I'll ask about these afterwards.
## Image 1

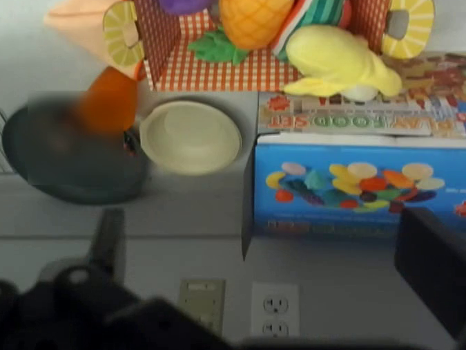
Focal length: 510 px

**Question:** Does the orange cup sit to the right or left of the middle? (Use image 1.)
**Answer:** left

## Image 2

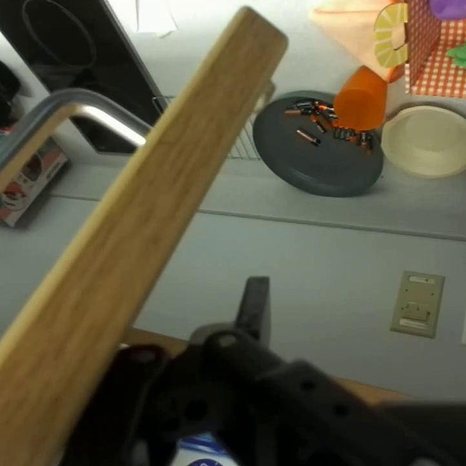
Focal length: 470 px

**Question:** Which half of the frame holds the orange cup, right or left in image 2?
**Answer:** right

